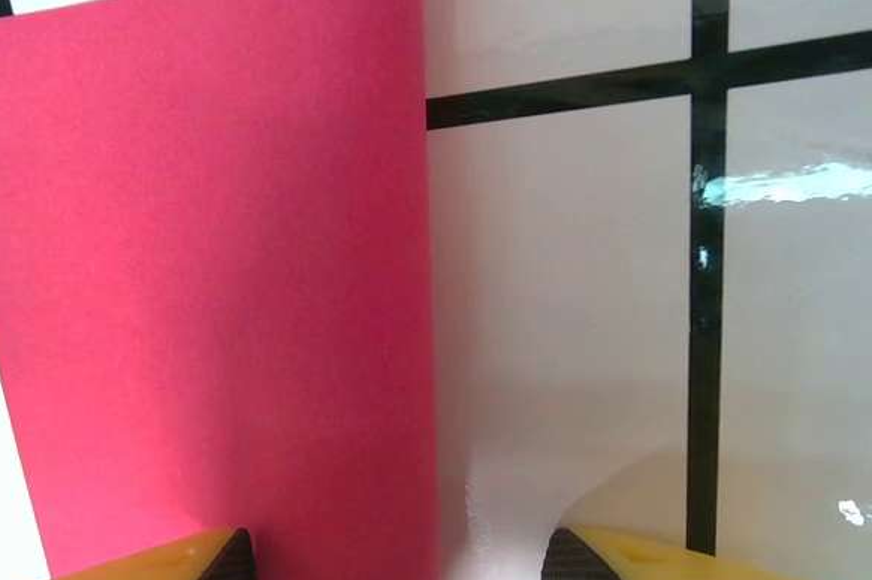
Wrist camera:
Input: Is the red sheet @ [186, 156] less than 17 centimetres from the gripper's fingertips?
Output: Yes.
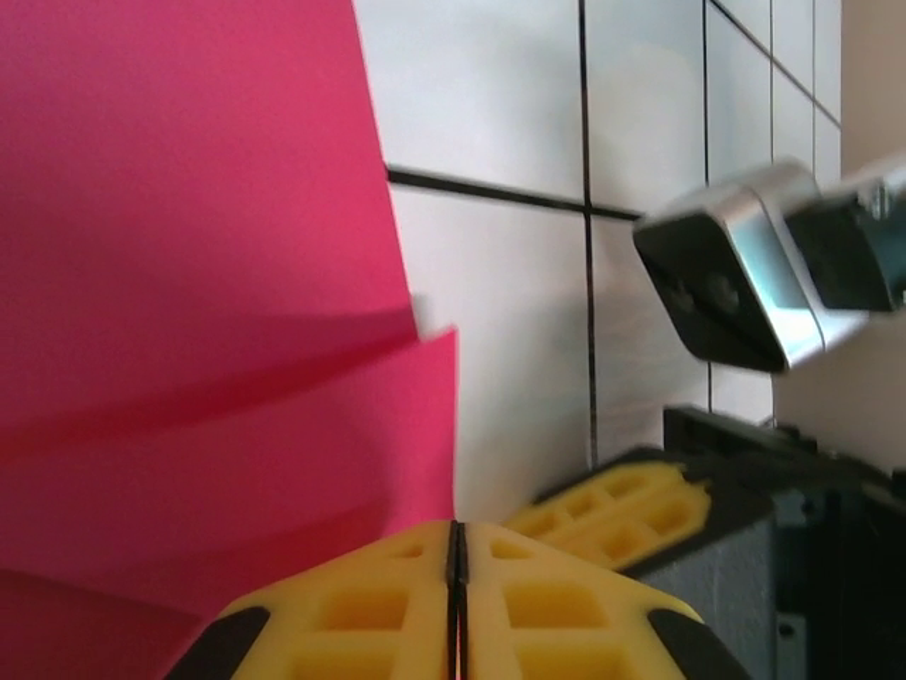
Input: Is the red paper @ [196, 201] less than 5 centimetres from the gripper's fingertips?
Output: No.
